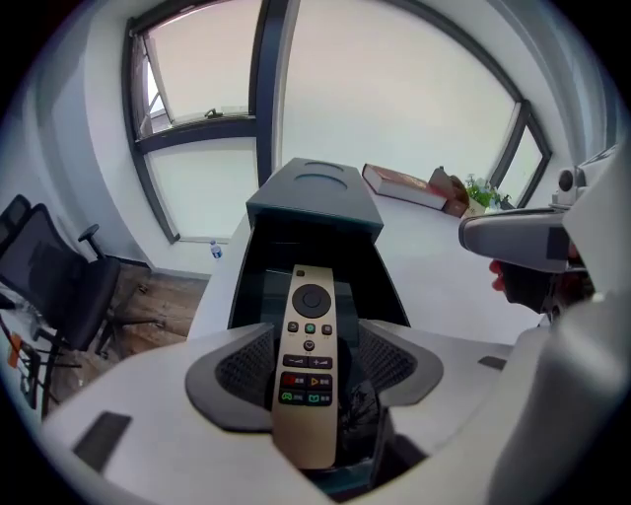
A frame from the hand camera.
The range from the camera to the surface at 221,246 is 104.6 centimetres.
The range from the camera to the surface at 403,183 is 37.4 centimetres.
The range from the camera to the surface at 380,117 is 56.3 centimetres.
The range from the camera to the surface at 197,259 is 93.8 centimetres.
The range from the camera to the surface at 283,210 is 14.5 centimetres.
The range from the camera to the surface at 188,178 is 71.6 centimetres.
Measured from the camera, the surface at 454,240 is 29.6 centimetres away.
